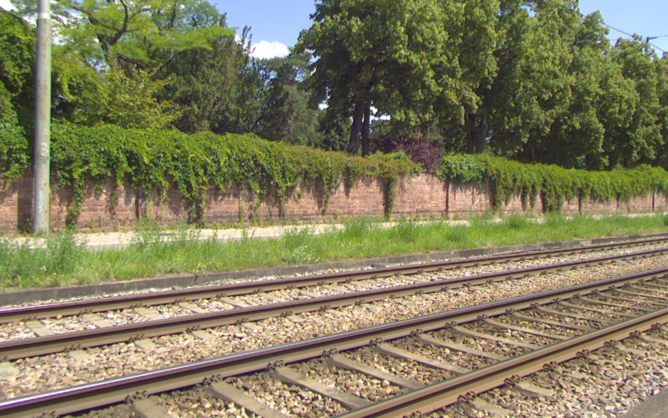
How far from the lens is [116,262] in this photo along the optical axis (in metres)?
8.83

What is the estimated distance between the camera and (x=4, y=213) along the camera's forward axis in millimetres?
12798

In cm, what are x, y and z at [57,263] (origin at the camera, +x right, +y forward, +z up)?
(-399, 810, -76)

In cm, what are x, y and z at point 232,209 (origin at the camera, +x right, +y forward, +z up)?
(-311, 1746, -2)

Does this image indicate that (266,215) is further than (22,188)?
Yes

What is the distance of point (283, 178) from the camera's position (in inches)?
732

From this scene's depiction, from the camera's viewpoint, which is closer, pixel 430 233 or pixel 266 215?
pixel 430 233

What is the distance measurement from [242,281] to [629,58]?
172 ft

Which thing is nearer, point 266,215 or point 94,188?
point 94,188

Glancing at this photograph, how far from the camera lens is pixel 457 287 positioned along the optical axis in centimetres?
946

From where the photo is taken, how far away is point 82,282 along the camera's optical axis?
7737mm

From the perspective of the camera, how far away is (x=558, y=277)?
10.8 metres

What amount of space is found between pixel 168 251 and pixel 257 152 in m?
8.30

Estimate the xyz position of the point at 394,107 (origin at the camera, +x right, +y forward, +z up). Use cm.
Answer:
(258, 2474, 416)

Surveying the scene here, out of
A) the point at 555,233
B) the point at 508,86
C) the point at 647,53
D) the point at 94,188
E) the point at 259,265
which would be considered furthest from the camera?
the point at 647,53

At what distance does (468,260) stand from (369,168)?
9.81m

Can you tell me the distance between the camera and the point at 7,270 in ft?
25.2

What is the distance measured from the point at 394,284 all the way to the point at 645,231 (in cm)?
1635

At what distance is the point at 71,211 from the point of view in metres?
13.8

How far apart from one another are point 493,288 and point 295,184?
35.2 feet

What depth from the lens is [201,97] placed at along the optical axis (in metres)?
27.1

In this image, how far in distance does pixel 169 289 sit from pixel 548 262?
895 centimetres

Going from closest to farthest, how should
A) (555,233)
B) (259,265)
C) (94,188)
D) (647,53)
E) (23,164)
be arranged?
(259,265), (23,164), (94,188), (555,233), (647,53)
